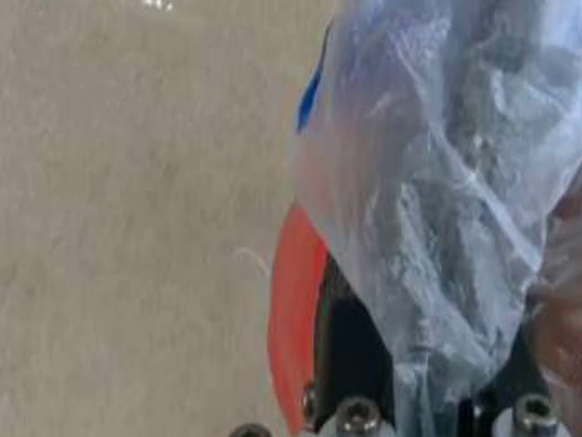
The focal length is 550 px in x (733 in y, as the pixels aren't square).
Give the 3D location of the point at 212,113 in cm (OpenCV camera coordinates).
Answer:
(-6.6, -6.8, 50.3)

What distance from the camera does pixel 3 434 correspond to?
448mm

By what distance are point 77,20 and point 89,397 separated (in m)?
0.235

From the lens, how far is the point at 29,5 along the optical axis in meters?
0.489

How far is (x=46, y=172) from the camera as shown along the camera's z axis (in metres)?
0.476

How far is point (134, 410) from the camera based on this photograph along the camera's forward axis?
464 mm

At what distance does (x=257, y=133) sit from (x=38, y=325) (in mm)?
216

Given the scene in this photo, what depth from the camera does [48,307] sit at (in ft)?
1.523

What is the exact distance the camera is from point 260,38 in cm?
51.7

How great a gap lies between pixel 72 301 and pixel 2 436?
0.093m

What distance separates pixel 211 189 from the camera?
1.622ft

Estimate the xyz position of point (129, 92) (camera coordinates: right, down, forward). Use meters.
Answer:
(-0.135, -0.079, 0.494)

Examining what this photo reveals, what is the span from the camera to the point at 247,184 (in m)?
0.499

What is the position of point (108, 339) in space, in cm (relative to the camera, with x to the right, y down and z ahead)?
(-14.8, 7.6, 46.7)

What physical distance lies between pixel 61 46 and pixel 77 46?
12mm

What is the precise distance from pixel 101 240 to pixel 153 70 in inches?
4.66

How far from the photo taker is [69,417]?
0.456m

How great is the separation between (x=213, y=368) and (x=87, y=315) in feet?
0.349
